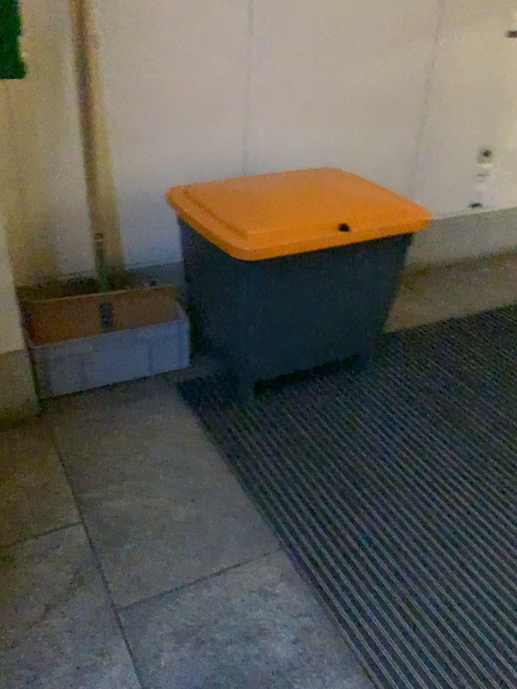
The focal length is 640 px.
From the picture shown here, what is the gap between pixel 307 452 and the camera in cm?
221

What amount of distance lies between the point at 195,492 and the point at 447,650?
836mm

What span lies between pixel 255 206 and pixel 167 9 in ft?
2.59

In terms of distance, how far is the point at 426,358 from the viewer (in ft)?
9.06

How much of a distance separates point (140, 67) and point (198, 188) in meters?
0.47

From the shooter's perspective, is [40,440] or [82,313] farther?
[82,313]

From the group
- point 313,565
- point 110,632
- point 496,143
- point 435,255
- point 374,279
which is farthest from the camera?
point 435,255

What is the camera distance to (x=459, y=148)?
3.18 metres

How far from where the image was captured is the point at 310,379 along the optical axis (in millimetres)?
2567

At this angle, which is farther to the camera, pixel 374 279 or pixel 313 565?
pixel 374 279

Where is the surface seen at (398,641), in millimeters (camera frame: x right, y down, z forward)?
(345, 730, 1602)

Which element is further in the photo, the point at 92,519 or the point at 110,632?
the point at 92,519

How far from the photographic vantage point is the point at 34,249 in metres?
2.48

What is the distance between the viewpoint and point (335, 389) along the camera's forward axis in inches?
99.8

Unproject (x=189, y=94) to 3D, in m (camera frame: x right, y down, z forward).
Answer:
(-0.27, -0.96, 2.45)

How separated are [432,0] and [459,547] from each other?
221cm

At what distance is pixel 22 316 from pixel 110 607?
3.37 ft

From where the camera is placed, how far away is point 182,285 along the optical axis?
104 inches

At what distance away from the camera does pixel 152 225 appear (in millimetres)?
2669

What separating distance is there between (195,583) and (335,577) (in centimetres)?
38

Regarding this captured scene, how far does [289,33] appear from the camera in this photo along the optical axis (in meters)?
2.51

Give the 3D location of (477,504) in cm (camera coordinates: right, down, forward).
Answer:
(68, 50, 203)

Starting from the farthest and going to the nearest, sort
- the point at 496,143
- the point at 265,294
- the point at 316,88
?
1. the point at 496,143
2. the point at 316,88
3. the point at 265,294
